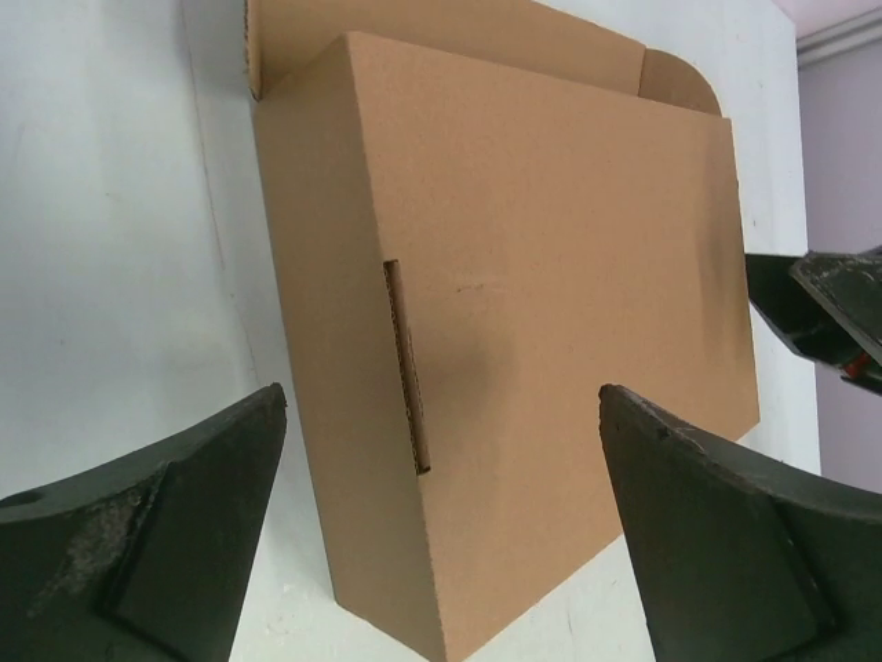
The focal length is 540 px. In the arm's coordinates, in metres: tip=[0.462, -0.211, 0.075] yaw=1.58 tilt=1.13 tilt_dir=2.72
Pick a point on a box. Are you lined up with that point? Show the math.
Box: pixel (538, 276)
Going straight down, the gripper lands at: (422, 398)
Gap right in the image ≈ 0.051 m
Gap up in the image ≈ 0.043 m
Image right, in the arm's axes = (cos(yaw), sin(yaw)) = (cos(1.58), sin(1.58)) = (-0.009, 1.000)
Image up, in the arm's axes = (-sin(yaw), cos(yaw)) = (-1.000, -0.009)
Move = gap right × image right + gap up × image up = 0.051 × (-0.009, 1.000) + 0.043 × (-1.000, -0.009) = (-0.043, 0.051) m
New position = tip + move = (0.462, -0.211) + (-0.043, 0.051) = (0.419, -0.160) m
Distance to move = √((-0.043)² + 0.051²) = 0.067 m
Lined up (within 0.02 m)? 0.067 ≥ 0.02, so no
